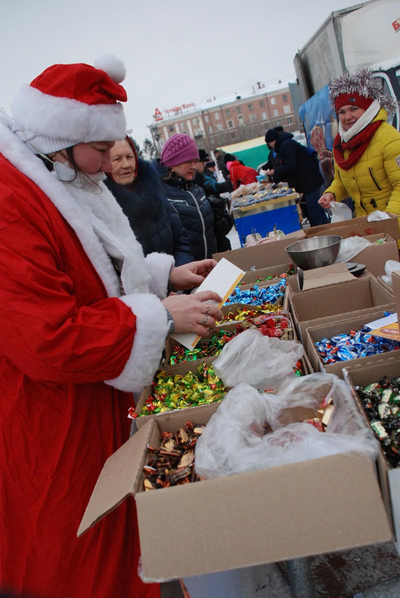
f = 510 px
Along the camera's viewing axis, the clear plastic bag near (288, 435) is 93.4 cm out.
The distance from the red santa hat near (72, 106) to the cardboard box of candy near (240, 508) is 85.1 cm.
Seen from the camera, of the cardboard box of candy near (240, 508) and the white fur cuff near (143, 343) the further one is the white fur cuff.
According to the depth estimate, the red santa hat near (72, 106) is 106.9 cm from the camera.
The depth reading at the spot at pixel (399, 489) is 79.5 cm.
